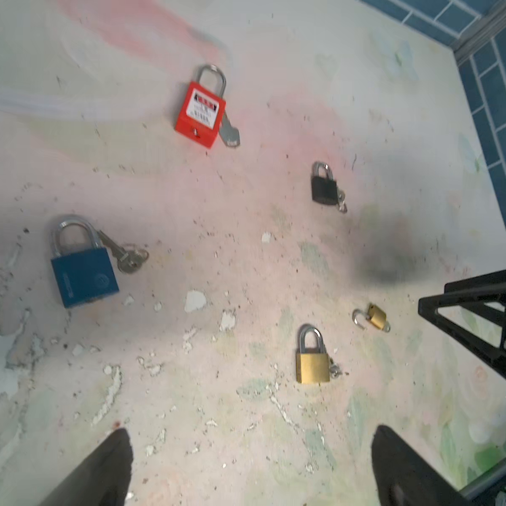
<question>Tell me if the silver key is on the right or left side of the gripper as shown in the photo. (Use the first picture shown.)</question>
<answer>Left.</answer>
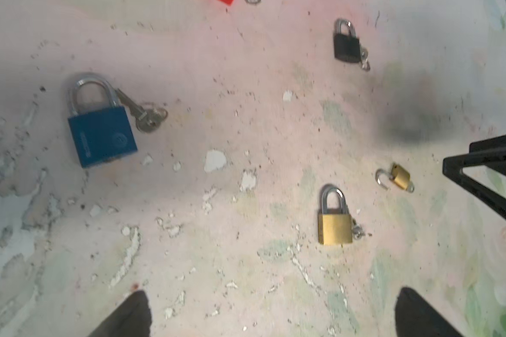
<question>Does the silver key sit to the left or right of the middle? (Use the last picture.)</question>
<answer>Left.</answer>
